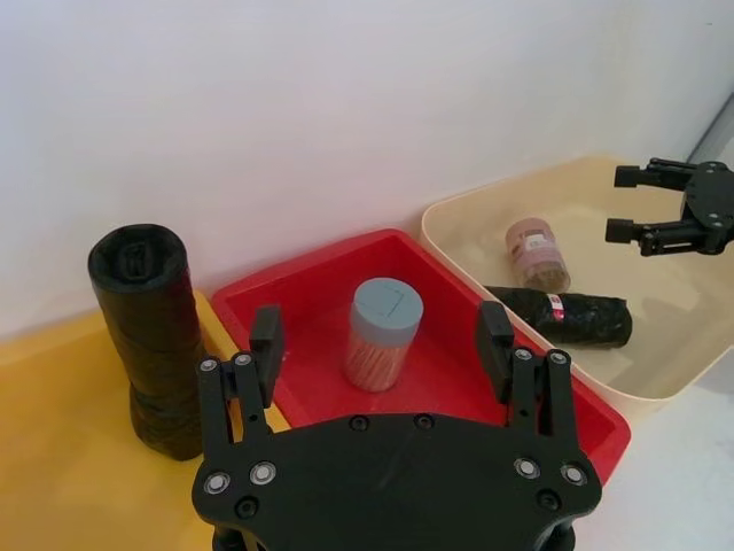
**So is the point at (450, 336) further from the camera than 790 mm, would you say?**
no

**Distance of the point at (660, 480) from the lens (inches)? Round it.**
about 14 in

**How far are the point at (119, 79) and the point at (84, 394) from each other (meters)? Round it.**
about 0.20 m

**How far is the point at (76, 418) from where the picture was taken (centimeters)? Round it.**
about 30 cm

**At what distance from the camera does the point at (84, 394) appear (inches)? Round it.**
about 12 in

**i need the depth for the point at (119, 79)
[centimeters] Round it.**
about 22 cm

